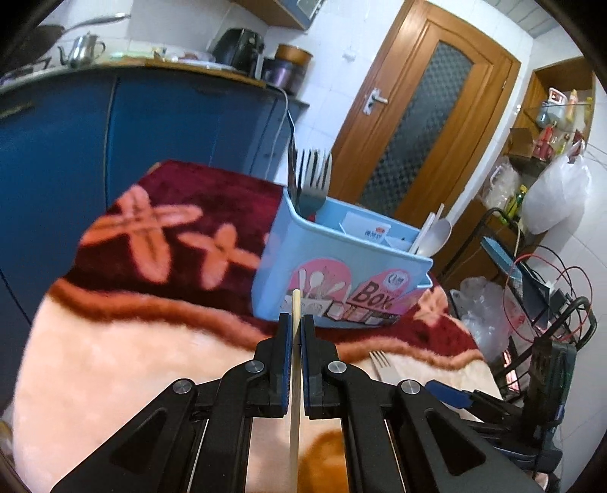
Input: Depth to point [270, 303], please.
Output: The range from the camera to point [270, 303] is 20.3cm.
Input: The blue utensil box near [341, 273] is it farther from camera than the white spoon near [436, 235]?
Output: no
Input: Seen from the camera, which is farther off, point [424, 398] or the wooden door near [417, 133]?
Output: Checking point [424, 398] against the wooden door near [417, 133], the farther from the camera turns out to be the wooden door near [417, 133].
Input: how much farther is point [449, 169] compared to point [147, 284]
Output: Along the optical axis, point [449, 169] is offset behind point [147, 284] by 95.8cm.
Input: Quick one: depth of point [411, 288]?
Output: The scene depth at point [411, 288] is 22.2cm.
